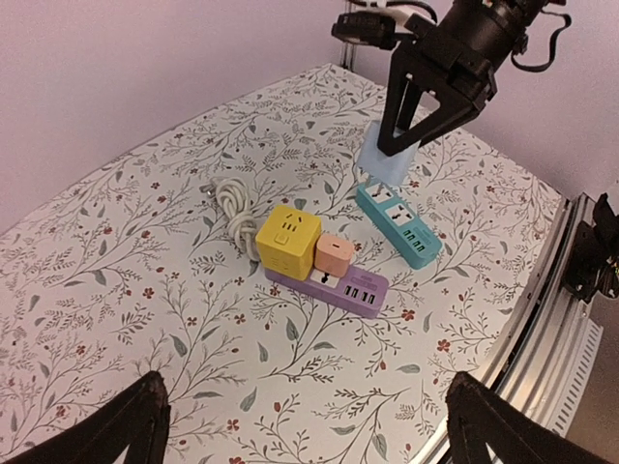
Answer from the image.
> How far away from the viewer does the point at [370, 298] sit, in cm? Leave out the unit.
38.8
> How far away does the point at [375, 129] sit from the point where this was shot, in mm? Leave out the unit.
254
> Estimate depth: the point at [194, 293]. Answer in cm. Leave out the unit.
41.5
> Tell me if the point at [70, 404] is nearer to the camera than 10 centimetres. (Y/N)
N
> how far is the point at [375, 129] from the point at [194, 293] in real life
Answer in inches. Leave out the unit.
12.2
